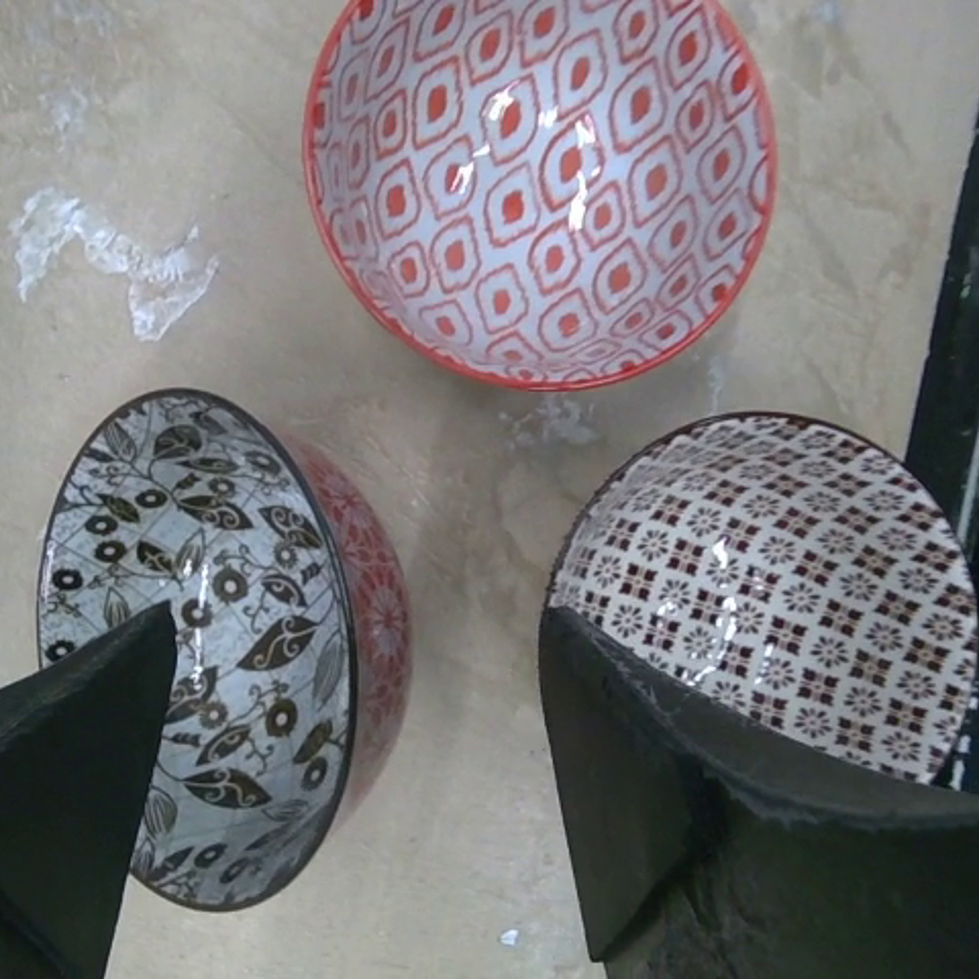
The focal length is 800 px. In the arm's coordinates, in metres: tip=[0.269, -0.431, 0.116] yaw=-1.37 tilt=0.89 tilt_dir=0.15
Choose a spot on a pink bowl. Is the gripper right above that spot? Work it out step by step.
Pink bowl: pixel (541, 174)
Going straight down, the gripper lands at: (355, 629)
Gap right in the picture ≈ 0.056 m
Gap up in the picture ≈ 0.125 m
Picture right, in the arm's axes = (cos(yaw), sin(yaw)) = (cos(-1.37), sin(-1.37)) = (0.199, -0.980)
Picture up, in the arm's axes = (-sin(yaw), cos(yaw)) = (0.980, 0.199)
Move = gap right · picture right + gap up · picture up = 0.056 · (0.199, -0.980) + 0.125 · (0.980, 0.199) = (0.134, -0.030) m
Target = tip + move = (0.269, -0.431) + (0.134, -0.030) = (0.403, -0.461) m
Length of the move = √(0.134² + (-0.030)²) = 0.137 m
Lined up (within 0.02 m)? 0.137 ≥ 0.02, so no
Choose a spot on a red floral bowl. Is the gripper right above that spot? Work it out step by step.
Red floral bowl: pixel (188, 508)
Going straight down, the gripper lands at: (355, 629)
Gap right in the picture ≈ -0.046 m
Gap up in the picture ≈ 0.025 m
Picture right, in the arm's axes = (cos(yaw), sin(yaw)) = (cos(-1.37), sin(-1.37)) = (0.199, -0.980)
Picture up, in the arm's axes = (-sin(yaw), cos(yaw)) = (0.980, 0.199)
Move = gap right · picture right + gap up · picture up = -0.046 · (0.199, -0.980) + 0.025 · (0.980, 0.199) = (0.015, 0.050) m
Target = tip + move = (0.269, -0.431) + (0.015, 0.050) = (0.284, -0.381) m
Length of the move = √(0.015² + 0.050²) = 0.052 m
Lined up (within 0.02 m)? 0.052 ≥ 0.02, so no
